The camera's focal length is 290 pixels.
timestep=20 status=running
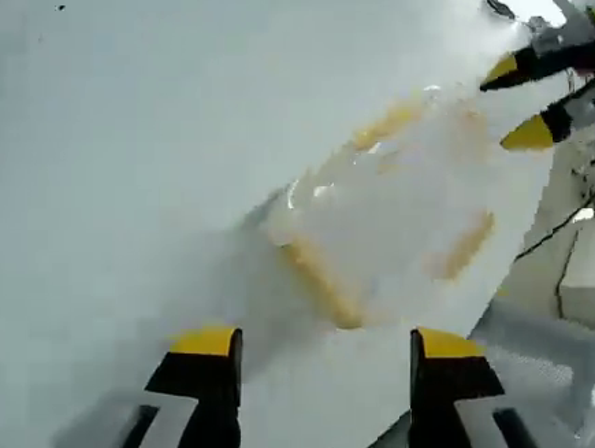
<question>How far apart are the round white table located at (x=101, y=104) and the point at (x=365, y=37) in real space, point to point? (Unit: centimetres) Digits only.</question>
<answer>27.4</answer>
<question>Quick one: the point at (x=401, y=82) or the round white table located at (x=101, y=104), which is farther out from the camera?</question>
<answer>point at (x=401, y=82)</answer>
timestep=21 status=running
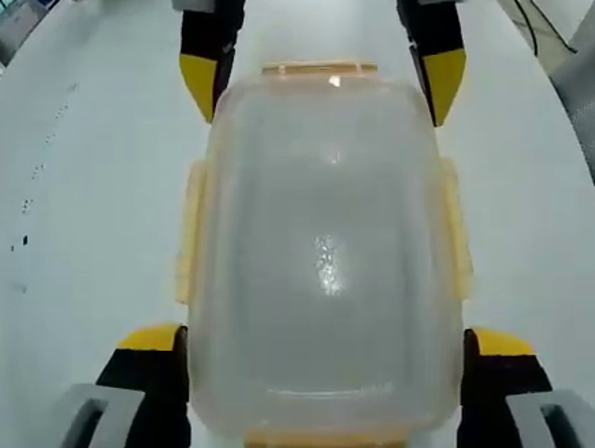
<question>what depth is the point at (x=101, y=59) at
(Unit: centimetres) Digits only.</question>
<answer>29.4</answer>
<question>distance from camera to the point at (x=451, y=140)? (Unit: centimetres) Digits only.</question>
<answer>19.6</answer>
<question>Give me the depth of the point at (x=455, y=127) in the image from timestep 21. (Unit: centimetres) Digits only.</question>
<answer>19.9</answer>
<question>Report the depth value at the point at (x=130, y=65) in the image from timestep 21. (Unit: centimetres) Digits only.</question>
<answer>27.3</answer>
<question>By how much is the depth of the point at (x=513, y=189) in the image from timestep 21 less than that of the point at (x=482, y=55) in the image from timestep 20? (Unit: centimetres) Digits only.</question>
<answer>14.5</answer>
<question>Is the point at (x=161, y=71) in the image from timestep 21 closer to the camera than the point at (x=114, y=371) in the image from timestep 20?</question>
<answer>No.</answer>
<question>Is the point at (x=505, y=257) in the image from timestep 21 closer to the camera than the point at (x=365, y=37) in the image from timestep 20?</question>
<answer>Yes.</answer>
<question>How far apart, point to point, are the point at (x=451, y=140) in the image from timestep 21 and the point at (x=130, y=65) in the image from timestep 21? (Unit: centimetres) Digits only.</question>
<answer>36.4</answer>
